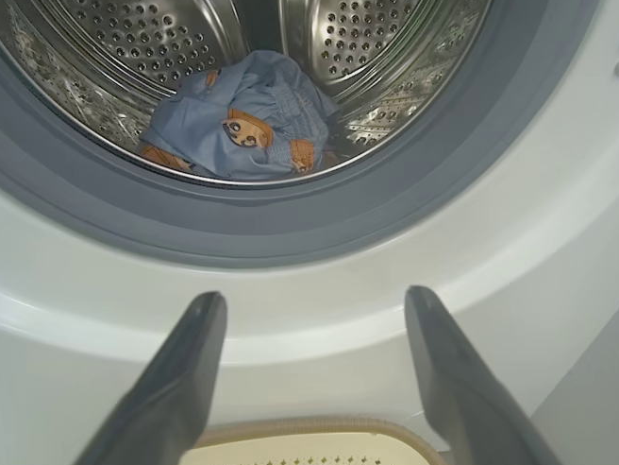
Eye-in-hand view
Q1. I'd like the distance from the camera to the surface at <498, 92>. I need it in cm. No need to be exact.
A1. approximately 24 cm

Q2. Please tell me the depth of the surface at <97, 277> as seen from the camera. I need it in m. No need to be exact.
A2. approximately 0.28 m

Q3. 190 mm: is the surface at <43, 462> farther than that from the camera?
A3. yes

